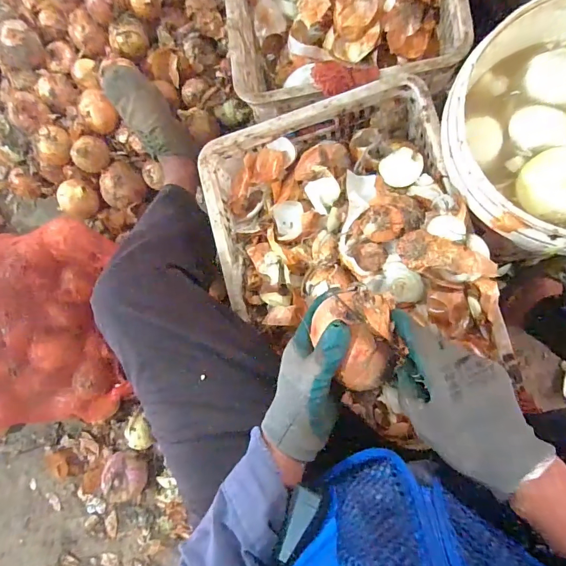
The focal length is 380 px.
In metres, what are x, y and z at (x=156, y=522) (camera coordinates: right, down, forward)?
(-0.298, 0.563, 0.888)

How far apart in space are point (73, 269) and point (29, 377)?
25.9 centimetres

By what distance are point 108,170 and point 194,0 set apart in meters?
0.423

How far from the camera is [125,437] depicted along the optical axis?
87.7cm

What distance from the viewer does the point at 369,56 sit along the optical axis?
2.167 feet

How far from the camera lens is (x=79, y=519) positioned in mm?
922

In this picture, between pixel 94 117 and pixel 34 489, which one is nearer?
pixel 94 117

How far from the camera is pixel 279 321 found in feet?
1.795

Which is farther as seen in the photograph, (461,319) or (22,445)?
(22,445)

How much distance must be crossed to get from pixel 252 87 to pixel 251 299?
376mm

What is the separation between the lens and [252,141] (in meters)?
0.595

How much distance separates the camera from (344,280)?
516 millimetres

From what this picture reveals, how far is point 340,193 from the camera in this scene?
58.1cm

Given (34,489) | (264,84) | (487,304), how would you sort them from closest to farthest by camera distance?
(487,304) < (264,84) < (34,489)

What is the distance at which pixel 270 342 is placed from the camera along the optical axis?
1.816 feet

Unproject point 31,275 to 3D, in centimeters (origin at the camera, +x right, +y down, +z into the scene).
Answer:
(-54.3, -1.6, 81.6)

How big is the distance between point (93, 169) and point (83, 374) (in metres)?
0.460

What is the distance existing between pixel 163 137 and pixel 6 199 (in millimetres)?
554

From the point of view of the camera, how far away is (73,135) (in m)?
0.836

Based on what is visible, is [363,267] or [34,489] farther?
[34,489]

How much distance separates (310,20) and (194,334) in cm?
57.3

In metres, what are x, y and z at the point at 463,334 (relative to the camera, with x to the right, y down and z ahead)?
(0.242, 0.068, 0.505)

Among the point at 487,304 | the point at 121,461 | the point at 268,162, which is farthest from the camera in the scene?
the point at 121,461
